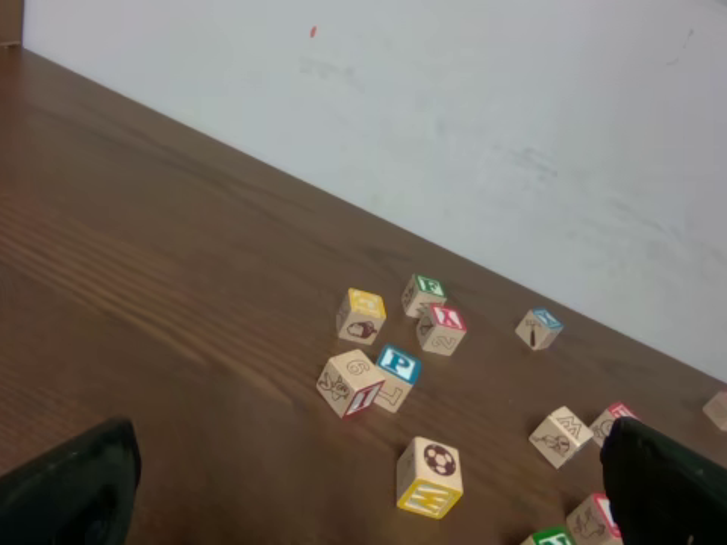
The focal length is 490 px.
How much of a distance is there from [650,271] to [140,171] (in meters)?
0.592

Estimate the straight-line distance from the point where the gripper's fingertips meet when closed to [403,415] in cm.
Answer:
27.1

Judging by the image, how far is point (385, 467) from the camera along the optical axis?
312 mm

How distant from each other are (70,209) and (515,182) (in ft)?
1.510

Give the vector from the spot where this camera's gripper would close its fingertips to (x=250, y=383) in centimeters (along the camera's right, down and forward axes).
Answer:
(-7.4, 3.9, 22.9)

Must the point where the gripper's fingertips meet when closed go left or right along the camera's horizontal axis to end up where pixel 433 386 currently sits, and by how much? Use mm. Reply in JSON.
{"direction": "right", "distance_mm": 57}

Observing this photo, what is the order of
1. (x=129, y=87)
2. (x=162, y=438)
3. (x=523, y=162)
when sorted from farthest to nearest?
(x=129, y=87) → (x=523, y=162) → (x=162, y=438)

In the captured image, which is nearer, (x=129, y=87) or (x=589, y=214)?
(x=589, y=214)

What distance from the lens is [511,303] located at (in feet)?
1.894

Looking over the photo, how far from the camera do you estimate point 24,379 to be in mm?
264

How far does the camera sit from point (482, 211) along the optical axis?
0.606m

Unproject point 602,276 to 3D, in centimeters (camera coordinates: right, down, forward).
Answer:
(29.9, 0.5, 61.2)

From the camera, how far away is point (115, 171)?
18.56 inches

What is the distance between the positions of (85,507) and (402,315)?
38.8cm

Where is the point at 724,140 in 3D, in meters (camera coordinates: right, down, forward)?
(0.387, -0.142, 0.518)

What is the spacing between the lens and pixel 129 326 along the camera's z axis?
323 mm

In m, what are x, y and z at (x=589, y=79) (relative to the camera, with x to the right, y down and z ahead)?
(0.242, -0.206, 0.520)

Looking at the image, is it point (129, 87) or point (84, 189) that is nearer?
point (84, 189)

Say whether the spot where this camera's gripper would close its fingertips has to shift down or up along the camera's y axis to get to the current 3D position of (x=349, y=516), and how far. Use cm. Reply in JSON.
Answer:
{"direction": "down", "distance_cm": 10.3}

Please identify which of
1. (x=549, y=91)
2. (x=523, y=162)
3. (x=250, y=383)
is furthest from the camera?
(x=523, y=162)

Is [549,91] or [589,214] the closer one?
[549,91]

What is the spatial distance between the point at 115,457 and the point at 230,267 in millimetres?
340

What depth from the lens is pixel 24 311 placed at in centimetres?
30.0

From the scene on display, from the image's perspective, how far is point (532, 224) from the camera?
23.63 inches

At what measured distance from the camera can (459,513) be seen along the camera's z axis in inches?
11.96

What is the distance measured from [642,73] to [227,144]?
485 millimetres

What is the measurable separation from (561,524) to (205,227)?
372 millimetres
